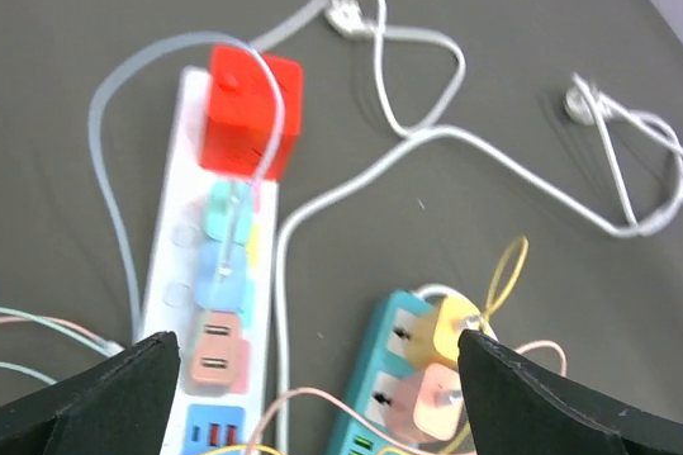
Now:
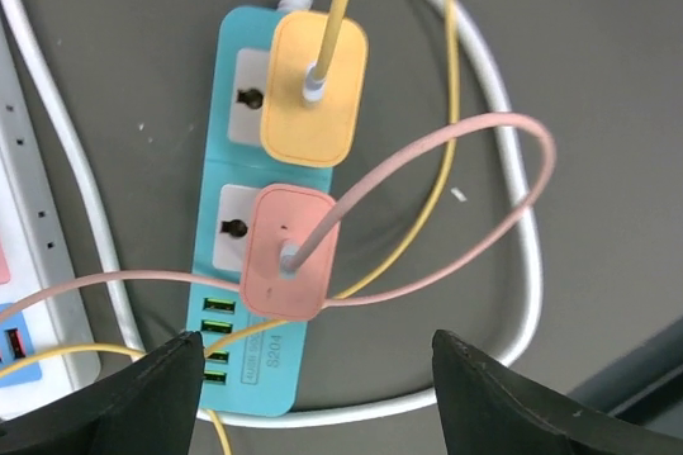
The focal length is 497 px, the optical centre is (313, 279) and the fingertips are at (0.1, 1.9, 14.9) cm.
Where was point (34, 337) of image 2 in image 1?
[243, 436]
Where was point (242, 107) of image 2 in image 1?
[394, 335]
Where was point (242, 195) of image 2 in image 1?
[388, 380]
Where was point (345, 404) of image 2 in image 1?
out of view
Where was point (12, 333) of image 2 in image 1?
[230, 429]
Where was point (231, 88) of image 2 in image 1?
[391, 324]
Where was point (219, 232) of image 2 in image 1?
[372, 396]
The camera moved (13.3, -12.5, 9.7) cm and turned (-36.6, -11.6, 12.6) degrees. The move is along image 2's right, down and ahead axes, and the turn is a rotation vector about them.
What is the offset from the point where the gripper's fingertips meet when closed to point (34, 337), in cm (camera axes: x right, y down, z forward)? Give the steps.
In image 1: (243, 436)
Lens distortion: small
Without the rotation = (243, 436) rotated by (36.6, 11.6, -12.6) degrees = (347, 109)
Disparity in x = 347 - 34 = 313 px
Pixels from centre = 347 - 313 = 34 px
Depth = (focal length × move right - pixels from centre × move ahead) / disparity = (497 × 13.3 - 34 × 9.7) / 313 = (6610.1 - 329.8) / 313 = 6280.3 / 313 = 20.1 cm
Right of the camera = (x - centre x) × depth / focal length = (34 - 313) × 20.1 / 497 = -11.3 cm
Down from the camera = (y - centre y) × depth / focal length = (337 - 279) × 20.1 / 497 = 2.3 cm
From the fingertips = (right, down, depth) - fingertips = (-11.3, 2.3, 20.1) - (0.1, 1.9, 14.9) = (-11.4, 0.4, 5.2) cm
Would the fingertips close on that exact spot? no
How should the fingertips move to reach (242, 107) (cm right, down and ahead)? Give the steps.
In image 1: (394, 335)
Lens distortion: small
Without the rotation = (394, 335) rotated by (36.6, 11.6, -12.6) degrees = (500, -56)
Disparity in x = 500 - 242 = 258 px
Pixels from centre = 500 - 313 = 187 px
Depth = (focal length × move right - pixels from centre × move ahead) / disparity = (497 × 13.3 - 187 × 9.7) / 258 = (6610.1 - 1813.9) / 258 = 4796.2 / 258 = 18.6 cm
Right of the camera = (x - centre x) × depth / focal length = (242 - 313) × 18.6 / 497 = -2.7 cm
Down from the camera = (y - centre y) × depth / focal length = (107 - 279) × 18.6 / 497 = -6.4 cm
From the fingertips = (right, down, depth) - fingertips = (-2.7, -6.4, 18.6) - (0.1, 1.9, 14.9) = (-2.8, -8.3, 3.7) cm
Would the fingertips close on that exact spot? no
